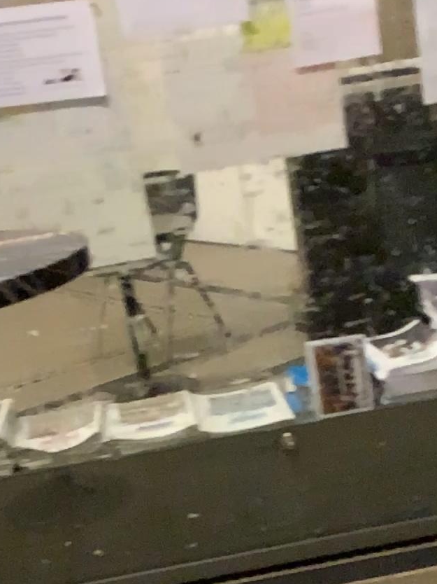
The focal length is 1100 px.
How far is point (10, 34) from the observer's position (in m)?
2.64

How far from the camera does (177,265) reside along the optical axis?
2823mm

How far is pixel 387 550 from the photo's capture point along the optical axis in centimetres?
298

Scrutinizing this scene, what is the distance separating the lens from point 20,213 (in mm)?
2771

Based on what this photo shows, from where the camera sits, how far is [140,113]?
2727 millimetres

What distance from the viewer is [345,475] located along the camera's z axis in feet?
9.83

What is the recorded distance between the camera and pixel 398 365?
2.96 m

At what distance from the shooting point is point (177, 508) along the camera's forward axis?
296 centimetres

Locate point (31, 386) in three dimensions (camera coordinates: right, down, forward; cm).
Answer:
(-49, 25, 290)

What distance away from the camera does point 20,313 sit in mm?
2880
